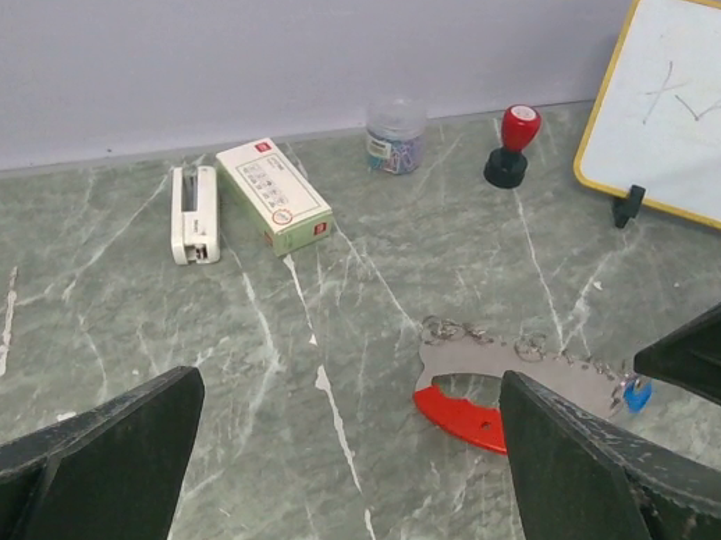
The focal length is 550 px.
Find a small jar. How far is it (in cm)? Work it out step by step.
Position in the image: (395, 118)
Opposite edges: (396, 98), (396, 173)
Apparent size = 173 - 98 = 75 px
Physical size ≈ 7.2 cm
Depth = focal length × physical size / apparent size = 550 × 7.2 / 75 = 52.8 cm
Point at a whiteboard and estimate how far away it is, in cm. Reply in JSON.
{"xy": [709, 82], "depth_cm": 52.2}
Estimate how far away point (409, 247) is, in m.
0.497
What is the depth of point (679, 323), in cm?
46.8
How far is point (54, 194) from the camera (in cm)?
50.2
